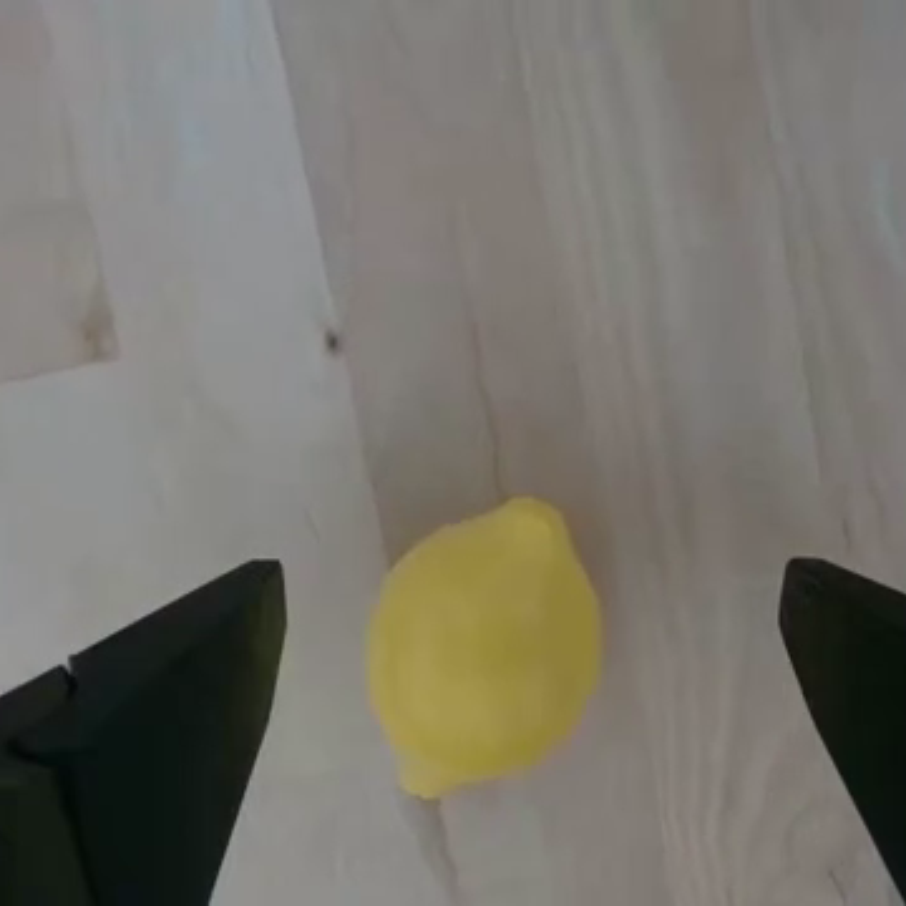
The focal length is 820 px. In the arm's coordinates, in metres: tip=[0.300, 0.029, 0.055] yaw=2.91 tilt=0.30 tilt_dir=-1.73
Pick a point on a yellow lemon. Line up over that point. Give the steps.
Yellow lemon: at (486, 625)
Where the gripper would land: (531, 565)
Error right in the image ≈ -0.008 m
Error up in the image ≈ -0.009 m
Image right, in the arm's axes = (cos(yaw), sin(yaw)) = (cos(2.91), sin(2.91)) = (-0.973, 0.230)
Image up, in the arm's axes = (-sin(yaw), cos(yaw)) = (-0.230, -0.973)
Move = error right × image right + error up × image up = -0.008 × (-0.973, 0.230) + (-0.009) × (-0.230, -0.973) = (0.010, 0.007) m
Target = tip + move = (0.300, 0.029) + (0.010, 0.007) = (0.310, 0.036) m
Length of the move = √(0.010² + 0.007²) = 0.012 m
Lined up before moving (within 0.02 m)? 0.012 < 0.02, so yes
